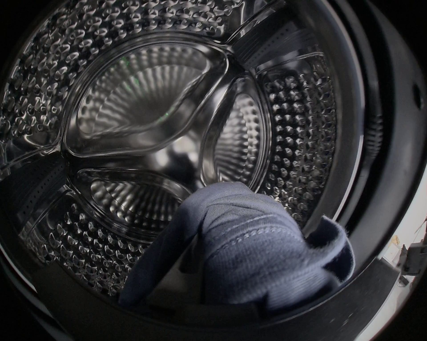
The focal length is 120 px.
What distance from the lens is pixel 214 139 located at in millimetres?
228

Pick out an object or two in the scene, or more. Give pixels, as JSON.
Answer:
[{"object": "drum", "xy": [147, 102]}, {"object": "blue cloth", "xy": [258, 249]}]

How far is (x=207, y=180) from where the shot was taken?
23.8cm

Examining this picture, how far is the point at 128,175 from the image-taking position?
7.70 inches

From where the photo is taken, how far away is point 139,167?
196 mm

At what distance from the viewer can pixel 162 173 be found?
0.689 ft

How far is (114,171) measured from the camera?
0.182m

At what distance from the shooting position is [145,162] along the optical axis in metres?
0.196

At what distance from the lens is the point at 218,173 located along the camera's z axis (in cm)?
25.1

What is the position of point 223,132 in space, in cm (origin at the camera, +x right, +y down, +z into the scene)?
(2.3, -8.0, 23.8)
